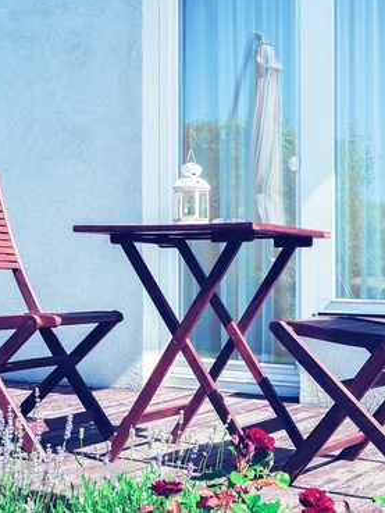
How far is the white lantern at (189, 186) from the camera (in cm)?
363.7
